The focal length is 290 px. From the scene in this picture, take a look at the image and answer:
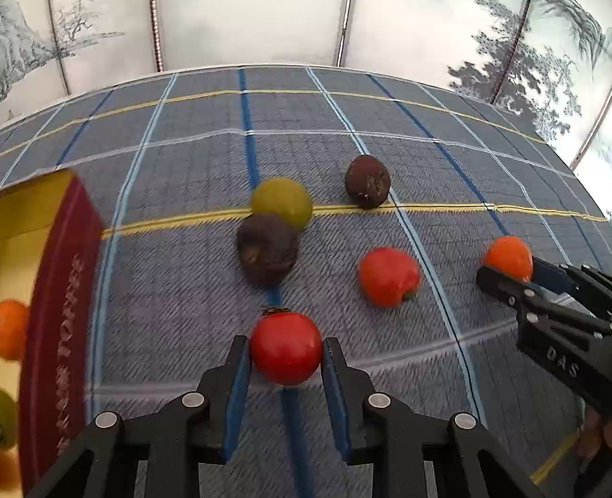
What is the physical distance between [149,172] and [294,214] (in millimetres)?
137

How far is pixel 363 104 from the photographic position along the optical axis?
331mm

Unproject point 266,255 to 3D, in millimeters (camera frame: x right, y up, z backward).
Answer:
(-18, -3, -135)

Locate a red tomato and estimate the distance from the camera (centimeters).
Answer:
(286, 347), 10.4 centimeters

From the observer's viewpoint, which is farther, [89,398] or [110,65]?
[110,65]

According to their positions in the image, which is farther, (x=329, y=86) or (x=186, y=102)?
(x=329, y=86)

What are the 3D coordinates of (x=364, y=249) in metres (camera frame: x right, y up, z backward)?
(0.037, 0.000, -0.183)

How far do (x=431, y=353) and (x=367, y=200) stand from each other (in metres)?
0.11

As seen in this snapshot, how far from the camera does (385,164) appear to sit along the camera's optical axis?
9.75 inches

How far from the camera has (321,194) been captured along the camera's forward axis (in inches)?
8.27

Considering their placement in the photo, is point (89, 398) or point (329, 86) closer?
point (89, 398)

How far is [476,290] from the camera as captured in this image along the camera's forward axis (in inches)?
6.91

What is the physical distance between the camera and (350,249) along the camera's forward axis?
18.2 centimetres

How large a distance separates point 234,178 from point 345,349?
14.5cm

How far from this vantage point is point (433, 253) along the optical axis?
190 millimetres

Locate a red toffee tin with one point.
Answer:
(56, 309)

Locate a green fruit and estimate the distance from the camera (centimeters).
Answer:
(282,201), 15.8 centimeters

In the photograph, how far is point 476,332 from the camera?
6.12 inches

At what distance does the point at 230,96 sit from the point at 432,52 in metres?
0.67

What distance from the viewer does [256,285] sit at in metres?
0.16
